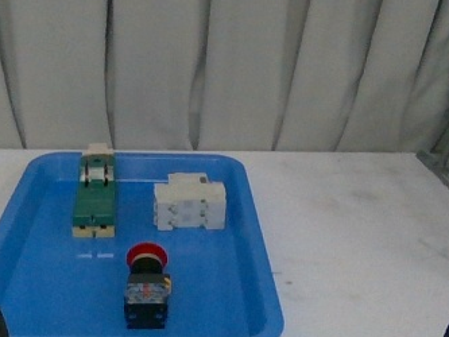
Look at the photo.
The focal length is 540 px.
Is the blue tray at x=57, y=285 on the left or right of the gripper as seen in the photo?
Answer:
left
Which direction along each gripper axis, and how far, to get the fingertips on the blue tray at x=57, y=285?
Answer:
113 millimeters to the left, 257 millimeters down, 330 millimeters forward
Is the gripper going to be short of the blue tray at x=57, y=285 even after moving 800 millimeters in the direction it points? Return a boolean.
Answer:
False
